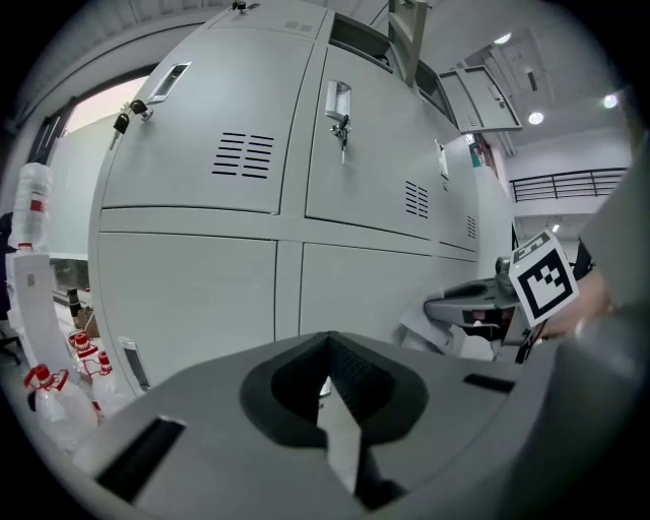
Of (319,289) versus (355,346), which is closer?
(355,346)

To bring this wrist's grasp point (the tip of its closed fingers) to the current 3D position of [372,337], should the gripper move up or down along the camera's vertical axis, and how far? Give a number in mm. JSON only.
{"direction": "down", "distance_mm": 78}

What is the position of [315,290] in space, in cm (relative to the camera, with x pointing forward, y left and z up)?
(19.2, 1.4, -4.1)

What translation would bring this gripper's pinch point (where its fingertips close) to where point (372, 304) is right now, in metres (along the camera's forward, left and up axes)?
(0.116, -0.064, -0.017)

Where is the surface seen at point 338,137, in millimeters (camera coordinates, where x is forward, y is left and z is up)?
(192, -19, 181)

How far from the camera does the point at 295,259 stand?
0.594ft

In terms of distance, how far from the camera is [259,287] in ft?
0.55

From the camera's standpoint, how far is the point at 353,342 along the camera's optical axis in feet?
0.30

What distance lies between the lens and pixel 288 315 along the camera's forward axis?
0.596ft

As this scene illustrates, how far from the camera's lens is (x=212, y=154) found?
0.14m

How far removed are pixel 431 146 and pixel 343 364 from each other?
0.46 m

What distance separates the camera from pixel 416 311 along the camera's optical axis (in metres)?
0.21

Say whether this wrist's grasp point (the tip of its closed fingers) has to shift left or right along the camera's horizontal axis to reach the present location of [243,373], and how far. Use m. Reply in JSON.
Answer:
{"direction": "left", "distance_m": 0.045}

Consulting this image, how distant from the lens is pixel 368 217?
21.6 centimetres

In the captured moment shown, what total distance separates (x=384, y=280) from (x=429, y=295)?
0.07 m

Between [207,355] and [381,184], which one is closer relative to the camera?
[207,355]

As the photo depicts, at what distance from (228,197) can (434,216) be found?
1.191 ft

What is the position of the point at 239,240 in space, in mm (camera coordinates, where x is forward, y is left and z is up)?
(157, 97, 21)

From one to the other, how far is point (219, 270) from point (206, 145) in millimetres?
154

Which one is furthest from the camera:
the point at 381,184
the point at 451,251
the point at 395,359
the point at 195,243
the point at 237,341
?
the point at 451,251

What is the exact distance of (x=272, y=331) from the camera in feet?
0.57

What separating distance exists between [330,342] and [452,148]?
59.5 centimetres

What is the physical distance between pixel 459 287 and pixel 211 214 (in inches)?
14.17

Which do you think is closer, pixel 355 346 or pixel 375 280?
pixel 355 346

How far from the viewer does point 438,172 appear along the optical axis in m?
0.29

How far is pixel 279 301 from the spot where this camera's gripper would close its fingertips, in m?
0.09

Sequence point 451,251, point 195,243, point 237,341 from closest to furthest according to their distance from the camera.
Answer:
point 195,243 → point 237,341 → point 451,251
